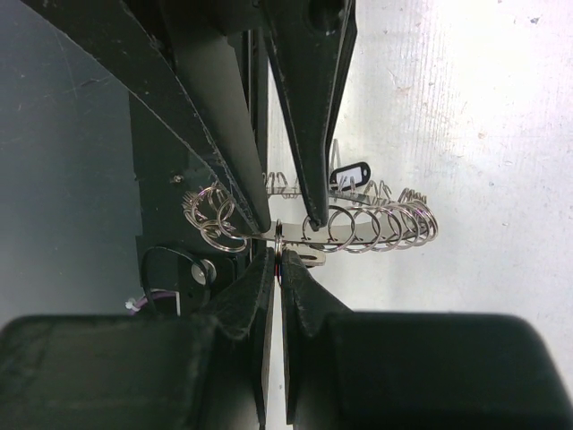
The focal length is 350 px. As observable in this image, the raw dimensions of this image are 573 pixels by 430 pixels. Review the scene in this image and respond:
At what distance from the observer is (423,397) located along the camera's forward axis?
0.029m

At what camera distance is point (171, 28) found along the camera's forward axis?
8.0cm

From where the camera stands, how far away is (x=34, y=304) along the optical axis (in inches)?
19.06

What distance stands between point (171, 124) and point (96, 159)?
36.5 centimetres

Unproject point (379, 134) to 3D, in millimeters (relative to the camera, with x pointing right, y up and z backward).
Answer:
(87, 73, -324)

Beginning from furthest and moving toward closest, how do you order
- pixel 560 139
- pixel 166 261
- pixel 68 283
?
pixel 68 283 → pixel 166 261 → pixel 560 139

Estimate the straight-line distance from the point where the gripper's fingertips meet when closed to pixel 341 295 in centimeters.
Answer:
23.3

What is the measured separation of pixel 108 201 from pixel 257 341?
1.325ft

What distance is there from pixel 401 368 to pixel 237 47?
0.367 meters

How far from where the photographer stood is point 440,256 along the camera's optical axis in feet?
1.084

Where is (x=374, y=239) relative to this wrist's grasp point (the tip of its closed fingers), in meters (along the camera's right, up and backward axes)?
(0.042, 0.007, -0.005)

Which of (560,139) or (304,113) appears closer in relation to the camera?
(304,113)

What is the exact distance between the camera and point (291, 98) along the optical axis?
9.2cm

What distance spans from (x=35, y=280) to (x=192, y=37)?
0.515 metres

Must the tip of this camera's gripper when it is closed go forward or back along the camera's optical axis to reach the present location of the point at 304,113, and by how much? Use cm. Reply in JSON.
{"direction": "back", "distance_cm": 5.3}

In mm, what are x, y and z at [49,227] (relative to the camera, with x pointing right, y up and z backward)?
(-303, -18, -450)

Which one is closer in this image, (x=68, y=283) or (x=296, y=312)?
(x=296, y=312)

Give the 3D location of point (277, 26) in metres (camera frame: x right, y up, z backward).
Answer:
(-0.002, 0.042, -0.078)

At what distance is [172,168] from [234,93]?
0.931 feet

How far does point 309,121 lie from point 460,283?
296mm

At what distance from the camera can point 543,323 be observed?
0.318m

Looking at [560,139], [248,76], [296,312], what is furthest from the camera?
[248,76]

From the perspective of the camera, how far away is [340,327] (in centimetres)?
3.6

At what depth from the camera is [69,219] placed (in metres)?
0.439

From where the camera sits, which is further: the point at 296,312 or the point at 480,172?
the point at 480,172

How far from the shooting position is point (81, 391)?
0.095ft

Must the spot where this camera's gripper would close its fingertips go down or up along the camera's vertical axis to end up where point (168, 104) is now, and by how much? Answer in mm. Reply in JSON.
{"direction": "up", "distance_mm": 48}
